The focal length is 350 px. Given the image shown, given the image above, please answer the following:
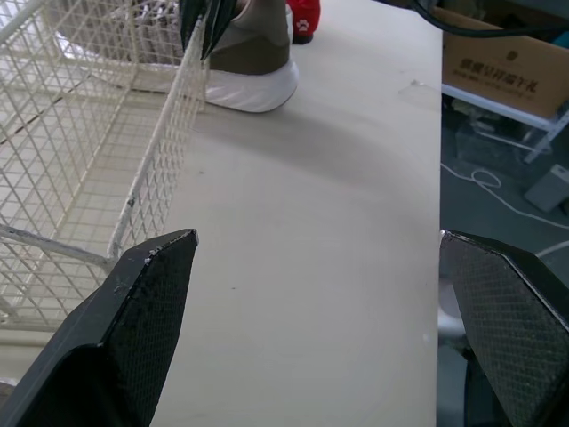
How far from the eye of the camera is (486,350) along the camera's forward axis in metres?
0.078

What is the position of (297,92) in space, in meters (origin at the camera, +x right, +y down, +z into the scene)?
(0.015, -0.141, 0.413)

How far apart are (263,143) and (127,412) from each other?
304mm

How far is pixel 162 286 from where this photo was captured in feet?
0.242

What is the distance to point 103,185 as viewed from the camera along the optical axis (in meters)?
0.284

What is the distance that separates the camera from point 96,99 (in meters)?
0.341

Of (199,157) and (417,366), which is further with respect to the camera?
(199,157)

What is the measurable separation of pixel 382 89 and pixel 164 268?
0.446 metres

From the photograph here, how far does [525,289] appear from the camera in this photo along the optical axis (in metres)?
0.065

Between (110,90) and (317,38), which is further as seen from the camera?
(317,38)

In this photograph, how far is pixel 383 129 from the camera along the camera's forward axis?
0.400m

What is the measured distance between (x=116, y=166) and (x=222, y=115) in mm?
120

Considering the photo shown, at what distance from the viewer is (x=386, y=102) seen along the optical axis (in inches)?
17.22

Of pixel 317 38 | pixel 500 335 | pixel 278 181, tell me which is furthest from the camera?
pixel 317 38

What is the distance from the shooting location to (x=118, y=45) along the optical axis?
1.049 feet

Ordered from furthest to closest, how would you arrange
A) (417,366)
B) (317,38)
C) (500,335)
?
(317,38) → (417,366) → (500,335)

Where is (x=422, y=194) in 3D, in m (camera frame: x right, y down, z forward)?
(0.136, -0.018, 0.343)

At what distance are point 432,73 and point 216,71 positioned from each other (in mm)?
339

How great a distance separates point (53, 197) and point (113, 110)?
0.373 feet

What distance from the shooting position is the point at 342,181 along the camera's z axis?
33.4 centimetres

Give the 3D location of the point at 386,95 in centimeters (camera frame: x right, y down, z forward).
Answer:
(13.0, -15.0, 44.8)

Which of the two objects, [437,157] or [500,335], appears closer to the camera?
[500,335]
